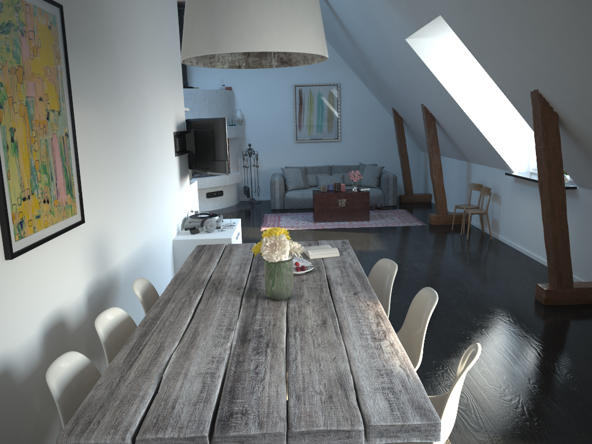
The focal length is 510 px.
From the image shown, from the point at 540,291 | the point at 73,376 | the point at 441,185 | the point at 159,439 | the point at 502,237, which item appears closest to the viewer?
the point at 159,439

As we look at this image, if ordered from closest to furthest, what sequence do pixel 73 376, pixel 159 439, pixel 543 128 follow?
1. pixel 159 439
2. pixel 73 376
3. pixel 543 128

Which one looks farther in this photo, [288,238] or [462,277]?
[462,277]

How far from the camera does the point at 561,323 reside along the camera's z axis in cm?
414

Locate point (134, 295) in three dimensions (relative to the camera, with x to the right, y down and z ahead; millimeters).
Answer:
(-1237, 562, 3940)

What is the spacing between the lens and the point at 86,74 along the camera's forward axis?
3116mm

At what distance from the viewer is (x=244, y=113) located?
35.2 ft

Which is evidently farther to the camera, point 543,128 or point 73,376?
point 543,128

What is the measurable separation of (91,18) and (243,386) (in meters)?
2.61

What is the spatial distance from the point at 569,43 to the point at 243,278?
2.59 metres

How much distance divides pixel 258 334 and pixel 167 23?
424 cm

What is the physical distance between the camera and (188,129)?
6.20m

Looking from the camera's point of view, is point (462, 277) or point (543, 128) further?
point (462, 277)

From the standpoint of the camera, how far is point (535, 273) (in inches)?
215

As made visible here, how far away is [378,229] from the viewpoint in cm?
787

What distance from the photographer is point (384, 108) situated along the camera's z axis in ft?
35.3

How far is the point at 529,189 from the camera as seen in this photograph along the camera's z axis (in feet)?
19.9

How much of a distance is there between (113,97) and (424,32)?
359 cm

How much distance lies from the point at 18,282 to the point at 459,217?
690 centimetres

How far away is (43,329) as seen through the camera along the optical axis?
2.48 metres

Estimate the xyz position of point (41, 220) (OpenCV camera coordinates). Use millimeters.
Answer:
(-1213, -7, 2448)

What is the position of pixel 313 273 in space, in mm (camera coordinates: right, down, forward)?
(103, 303, 3006)

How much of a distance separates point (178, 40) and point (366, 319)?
4.66m
